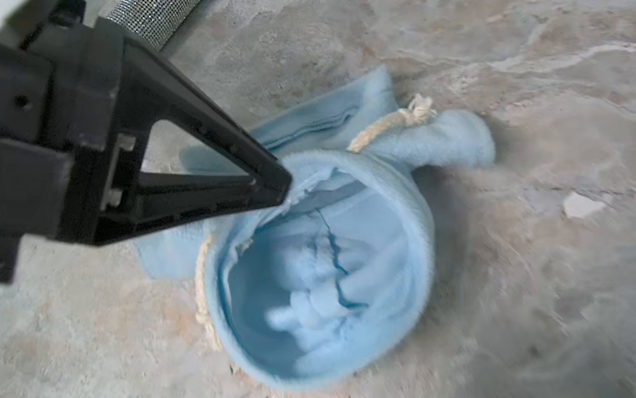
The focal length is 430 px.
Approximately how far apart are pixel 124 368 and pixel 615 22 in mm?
362

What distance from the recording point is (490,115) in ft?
0.85

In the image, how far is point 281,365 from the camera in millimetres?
195

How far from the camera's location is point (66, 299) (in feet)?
0.98

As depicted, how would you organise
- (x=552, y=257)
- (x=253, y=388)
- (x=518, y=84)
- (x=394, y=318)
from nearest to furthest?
(x=394, y=318)
(x=552, y=257)
(x=253, y=388)
(x=518, y=84)

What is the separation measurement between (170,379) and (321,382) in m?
0.11

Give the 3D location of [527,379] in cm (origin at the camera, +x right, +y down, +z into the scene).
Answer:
(9.9, 8.0, 18.8)

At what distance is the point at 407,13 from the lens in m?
0.32

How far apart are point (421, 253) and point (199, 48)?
0.28 meters

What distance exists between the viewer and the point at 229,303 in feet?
0.67

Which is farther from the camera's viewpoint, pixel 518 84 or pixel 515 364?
pixel 518 84

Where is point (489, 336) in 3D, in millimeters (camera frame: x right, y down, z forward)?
(86, 65, 202)

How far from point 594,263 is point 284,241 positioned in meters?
0.16

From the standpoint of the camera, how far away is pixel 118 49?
0.15m

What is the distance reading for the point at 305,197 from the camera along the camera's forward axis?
214 mm

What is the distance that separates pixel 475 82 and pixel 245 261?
180 millimetres

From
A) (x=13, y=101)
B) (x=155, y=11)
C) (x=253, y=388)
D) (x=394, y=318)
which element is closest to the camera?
(x=13, y=101)

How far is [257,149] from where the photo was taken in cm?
18.2

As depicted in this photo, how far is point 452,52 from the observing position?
0.959ft

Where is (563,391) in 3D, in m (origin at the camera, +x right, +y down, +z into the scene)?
(0.113, 0.083, 0.181)

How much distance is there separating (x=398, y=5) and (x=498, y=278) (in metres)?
0.21

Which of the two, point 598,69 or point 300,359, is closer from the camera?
point 300,359

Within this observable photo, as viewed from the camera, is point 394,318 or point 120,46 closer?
point 120,46
